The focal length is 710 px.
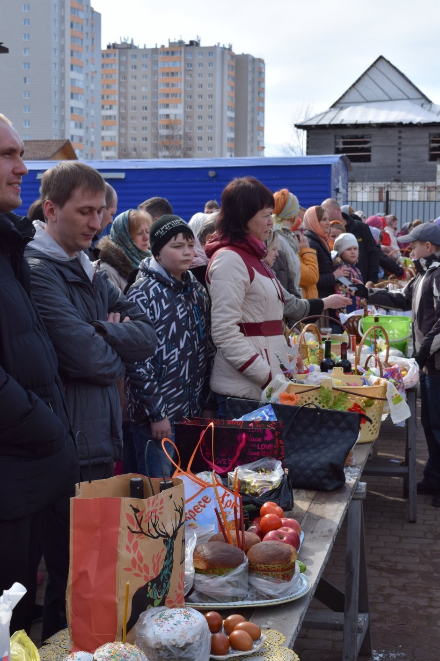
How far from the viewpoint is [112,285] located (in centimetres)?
296

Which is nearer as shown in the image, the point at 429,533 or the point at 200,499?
the point at 200,499

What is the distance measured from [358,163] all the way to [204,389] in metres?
34.4

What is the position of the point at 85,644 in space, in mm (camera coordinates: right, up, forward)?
(-282, -658, 1488)

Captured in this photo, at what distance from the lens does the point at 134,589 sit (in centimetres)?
147

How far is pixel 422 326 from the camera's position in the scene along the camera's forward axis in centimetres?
519

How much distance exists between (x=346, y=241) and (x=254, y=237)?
4099mm

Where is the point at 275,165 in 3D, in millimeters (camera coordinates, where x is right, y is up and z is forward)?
(1059, 3168, 13648)

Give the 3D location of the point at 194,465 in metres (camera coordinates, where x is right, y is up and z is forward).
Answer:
(-0.09, -0.47, 2.46)

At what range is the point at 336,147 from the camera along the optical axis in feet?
115

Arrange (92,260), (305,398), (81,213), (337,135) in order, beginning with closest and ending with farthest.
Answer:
(81,213)
(305,398)
(92,260)
(337,135)

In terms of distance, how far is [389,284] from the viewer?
7.50m

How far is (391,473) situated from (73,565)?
3.98m

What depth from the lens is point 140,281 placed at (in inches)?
137

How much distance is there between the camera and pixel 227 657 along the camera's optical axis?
1.52 metres

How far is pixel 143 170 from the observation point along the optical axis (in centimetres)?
1427

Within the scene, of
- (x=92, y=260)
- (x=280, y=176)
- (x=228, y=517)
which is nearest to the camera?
(x=228, y=517)

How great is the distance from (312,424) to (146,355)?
2.34 feet

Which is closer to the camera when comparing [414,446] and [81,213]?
[81,213]

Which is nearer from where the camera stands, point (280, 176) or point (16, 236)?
point (16, 236)

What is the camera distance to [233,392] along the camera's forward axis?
3643 millimetres

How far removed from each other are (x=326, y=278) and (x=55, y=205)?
492 cm

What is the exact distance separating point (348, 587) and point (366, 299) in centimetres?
416
